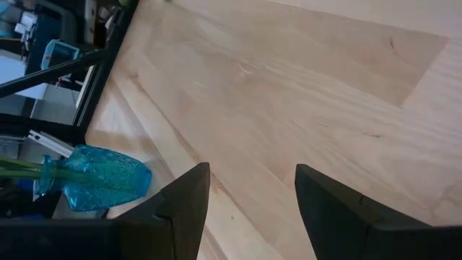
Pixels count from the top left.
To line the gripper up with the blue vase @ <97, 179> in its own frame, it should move 17 cm left and 10 cm down.
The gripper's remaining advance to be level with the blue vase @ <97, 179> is 15 cm.
